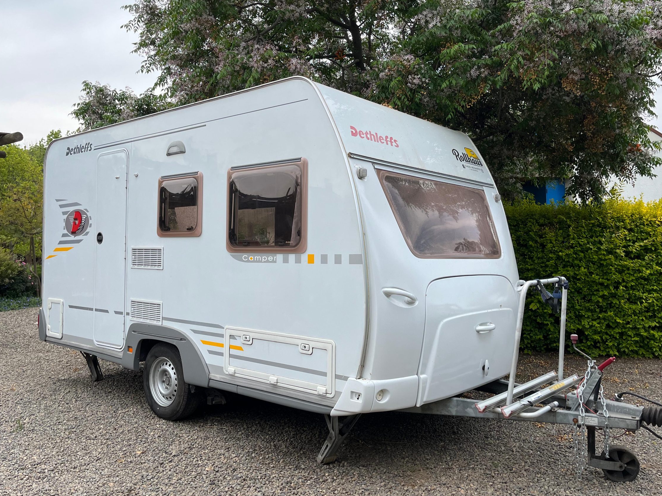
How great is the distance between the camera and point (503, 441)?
4.70 m

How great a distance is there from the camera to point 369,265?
362 centimetres

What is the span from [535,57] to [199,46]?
14.9 feet

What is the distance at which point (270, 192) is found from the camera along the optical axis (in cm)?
423

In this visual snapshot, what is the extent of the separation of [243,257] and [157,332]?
4.17ft

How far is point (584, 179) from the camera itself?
8.22 m

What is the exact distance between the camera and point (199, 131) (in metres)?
4.83

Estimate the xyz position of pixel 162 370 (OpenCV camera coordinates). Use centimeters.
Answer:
(-157, 114, 525)

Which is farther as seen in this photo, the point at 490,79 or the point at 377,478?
the point at 490,79

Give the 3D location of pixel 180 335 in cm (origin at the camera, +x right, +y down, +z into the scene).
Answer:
(-129, 75, 483)

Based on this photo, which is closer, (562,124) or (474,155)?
(474,155)

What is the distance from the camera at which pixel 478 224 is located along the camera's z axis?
4.70 m

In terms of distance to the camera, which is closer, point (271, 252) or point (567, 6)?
point (271, 252)

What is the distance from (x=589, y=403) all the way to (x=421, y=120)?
2585mm

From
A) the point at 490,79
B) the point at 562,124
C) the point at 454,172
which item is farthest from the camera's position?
the point at 562,124

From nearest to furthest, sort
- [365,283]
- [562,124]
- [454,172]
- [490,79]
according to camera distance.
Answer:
[365,283]
[454,172]
[490,79]
[562,124]

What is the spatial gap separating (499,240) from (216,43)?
4869 millimetres

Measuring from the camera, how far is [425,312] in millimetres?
3753

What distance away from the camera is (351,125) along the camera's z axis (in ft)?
13.0

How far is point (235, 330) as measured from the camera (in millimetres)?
4390

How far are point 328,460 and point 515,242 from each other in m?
4.73

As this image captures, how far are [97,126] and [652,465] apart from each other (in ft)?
30.0

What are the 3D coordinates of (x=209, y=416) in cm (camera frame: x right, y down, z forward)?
(-114, 158, 527)
